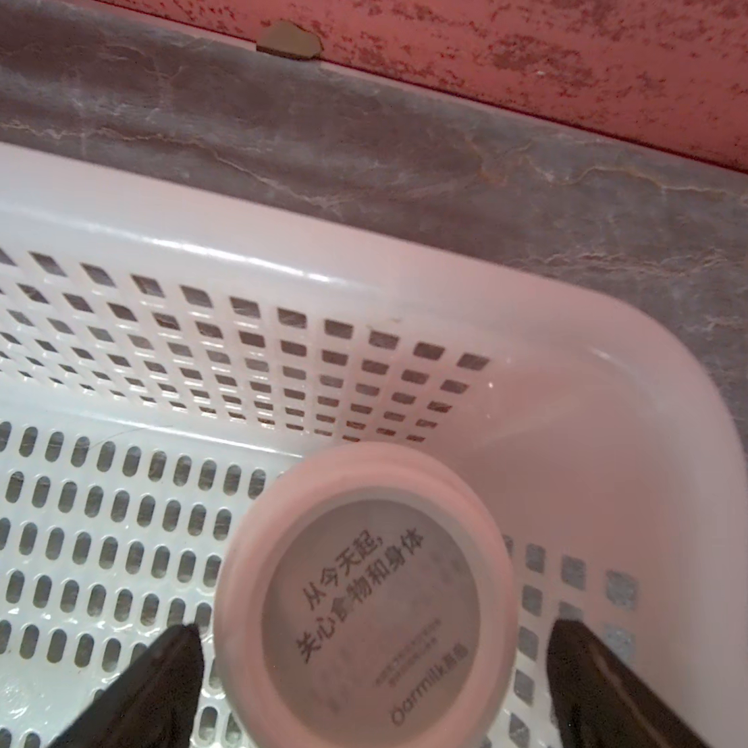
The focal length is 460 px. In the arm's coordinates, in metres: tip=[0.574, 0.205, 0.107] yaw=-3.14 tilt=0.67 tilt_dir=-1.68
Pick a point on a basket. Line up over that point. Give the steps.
Basket: at (638, 388)
Going straight down, the gripper lands at: (368, 640)
Error right in the picture ≈ 0.052 m
Error up in the picture ≈ 0.051 m
Picture right, in the arm's axes = (cos(yaw), sin(yaw)) = (cos(-3.14), sin(-3.14)) = (-1.000, -0.002)
Picture up, in the arm's axes = (-sin(yaw), cos(yaw)) = (0.002, -1.000)
Move = error right × picture right + error up × picture up = 0.052 × (-1.000, -0.002) + 0.051 × (0.002, -1.000) = (-0.052, -0.051) m
Goal = tip + move = (0.574, 0.205) + (-0.052, -0.051) = (0.522, 0.154) m
Length of the move = √((-0.052)² + (-0.051)²) = 0.073 m
Lined up before the move (within 0.02 m)? 0.073 ≥ 0.02, so no
